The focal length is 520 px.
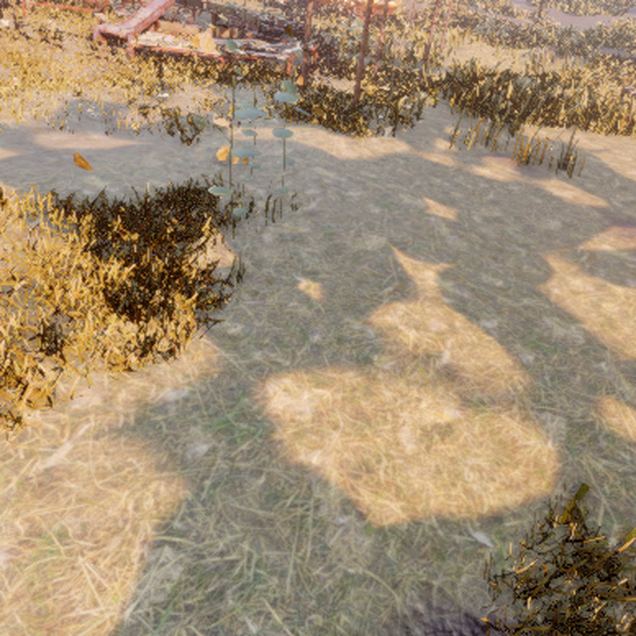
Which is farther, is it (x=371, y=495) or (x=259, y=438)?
(x=259, y=438)

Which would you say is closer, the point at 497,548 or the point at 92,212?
the point at 497,548

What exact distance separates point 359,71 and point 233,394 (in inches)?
514

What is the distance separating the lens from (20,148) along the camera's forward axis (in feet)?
40.2

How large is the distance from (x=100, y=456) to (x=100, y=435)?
0.95ft

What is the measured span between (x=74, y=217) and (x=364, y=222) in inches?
206

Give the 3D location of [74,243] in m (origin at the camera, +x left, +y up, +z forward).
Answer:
(3.74, 1.16, 8.72)

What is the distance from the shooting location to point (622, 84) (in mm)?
26844

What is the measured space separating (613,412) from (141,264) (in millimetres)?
7348

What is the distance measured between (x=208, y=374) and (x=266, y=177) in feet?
21.6

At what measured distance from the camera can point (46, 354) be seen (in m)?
6.68

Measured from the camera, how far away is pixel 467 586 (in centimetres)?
493

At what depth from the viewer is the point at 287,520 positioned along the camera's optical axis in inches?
210

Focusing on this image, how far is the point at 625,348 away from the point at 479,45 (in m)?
32.8

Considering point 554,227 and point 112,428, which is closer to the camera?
point 112,428

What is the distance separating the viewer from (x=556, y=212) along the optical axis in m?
12.8

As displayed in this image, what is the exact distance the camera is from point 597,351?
8.16 metres

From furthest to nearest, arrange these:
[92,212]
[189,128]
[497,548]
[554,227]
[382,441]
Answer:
1. [189,128]
2. [554,227]
3. [92,212]
4. [382,441]
5. [497,548]

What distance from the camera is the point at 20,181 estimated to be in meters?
10.6

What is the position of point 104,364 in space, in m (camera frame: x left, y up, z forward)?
(2.60, -0.58, 6.85)

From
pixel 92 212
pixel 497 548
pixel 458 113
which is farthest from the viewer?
pixel 458 113

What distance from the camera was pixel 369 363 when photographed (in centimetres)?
736

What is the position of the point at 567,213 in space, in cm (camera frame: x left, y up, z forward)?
(-642, 266, 1277)
